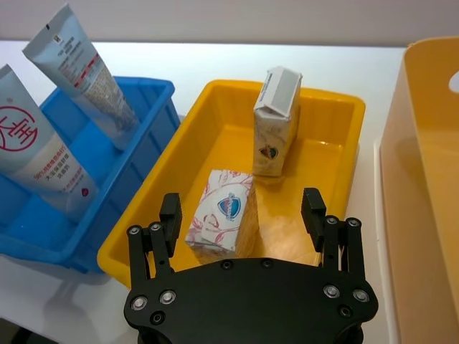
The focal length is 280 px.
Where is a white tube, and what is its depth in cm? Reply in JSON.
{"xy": [36, 159], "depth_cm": 24.9}
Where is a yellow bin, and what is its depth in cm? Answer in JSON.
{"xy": [214, 137], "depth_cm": 37.2}
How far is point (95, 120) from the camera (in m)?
0.34
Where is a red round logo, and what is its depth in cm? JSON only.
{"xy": [18, 130], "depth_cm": 23.2}
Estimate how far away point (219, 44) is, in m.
0.52
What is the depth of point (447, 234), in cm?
26.3
